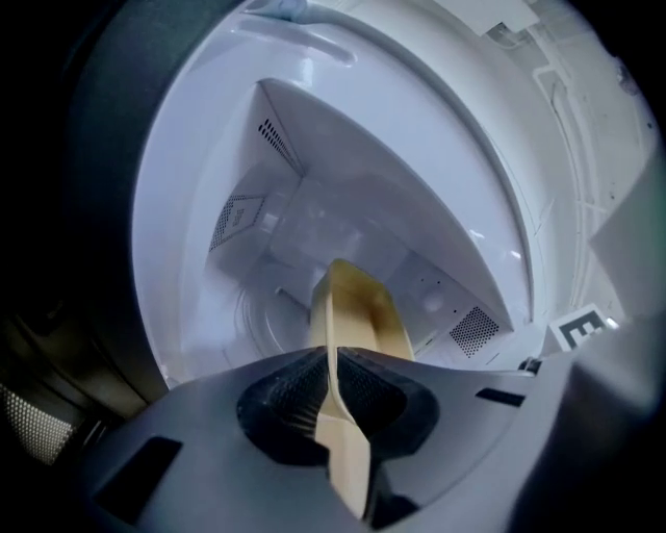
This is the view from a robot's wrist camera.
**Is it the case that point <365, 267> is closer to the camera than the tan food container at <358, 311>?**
nope

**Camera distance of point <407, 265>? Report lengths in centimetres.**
It's 33 centimetres away.

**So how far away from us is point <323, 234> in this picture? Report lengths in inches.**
About 13 inches.

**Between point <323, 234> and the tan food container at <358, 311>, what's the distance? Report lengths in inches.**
Just about 7 inches.

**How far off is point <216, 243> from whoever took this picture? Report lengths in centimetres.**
It's roughly 13 centimetres from the lens.

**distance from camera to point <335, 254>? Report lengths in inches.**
13 inches from the camera.

